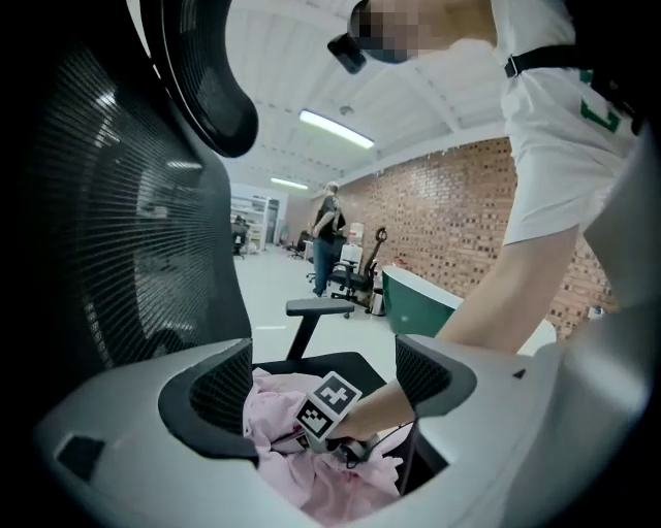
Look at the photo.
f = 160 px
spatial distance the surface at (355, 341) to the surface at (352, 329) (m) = 0.2
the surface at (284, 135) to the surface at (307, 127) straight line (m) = 0.6
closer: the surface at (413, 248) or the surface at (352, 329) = surface at (352, 329)
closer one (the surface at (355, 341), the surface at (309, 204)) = surface at (355, 341)
